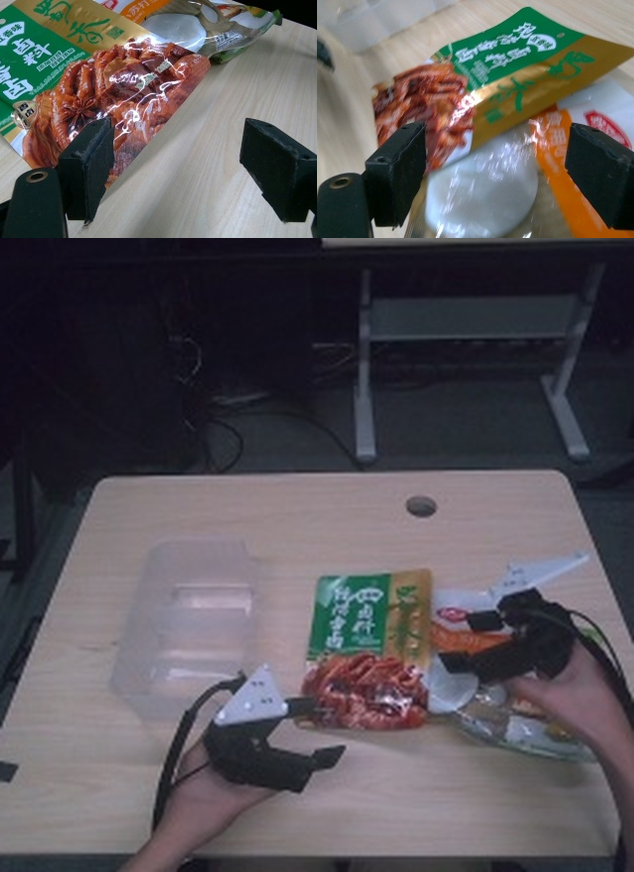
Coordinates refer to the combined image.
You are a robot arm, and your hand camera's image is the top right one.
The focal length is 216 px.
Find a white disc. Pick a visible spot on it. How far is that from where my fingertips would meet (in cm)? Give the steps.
Where the fingertips would meet: pixel (492, 135), depth ≈ 11.2 cm
White disc: pixel (488, 193), depth ≈ 14.3 cm
Forward = object depth − fingertip depth = 14.3 − 11.2 = 3.1 cm
Right of the fingertips ≈ 0.0 cm
Down from the fingertips ≈ 4.1 cm
Straight-line distance = √(forward² + right² + down²) = √(3.1² + 0.0² + 4.1²) = 5.1 cm
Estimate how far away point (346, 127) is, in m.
0.24
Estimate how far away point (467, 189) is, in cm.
14.7
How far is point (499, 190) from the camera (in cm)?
14.4
